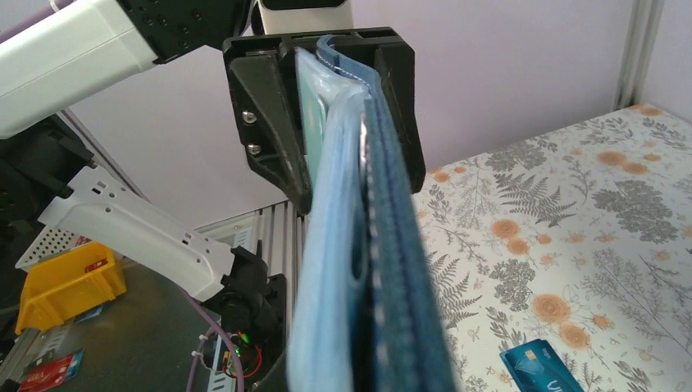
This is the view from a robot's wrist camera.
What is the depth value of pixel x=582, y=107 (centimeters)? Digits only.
72.1
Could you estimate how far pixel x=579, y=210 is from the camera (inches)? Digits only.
21.3
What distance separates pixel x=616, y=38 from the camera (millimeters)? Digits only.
642
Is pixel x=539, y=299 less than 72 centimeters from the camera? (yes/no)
yes
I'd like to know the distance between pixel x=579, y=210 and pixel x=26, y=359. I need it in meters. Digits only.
1.007
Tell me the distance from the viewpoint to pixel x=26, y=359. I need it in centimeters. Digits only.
65.3
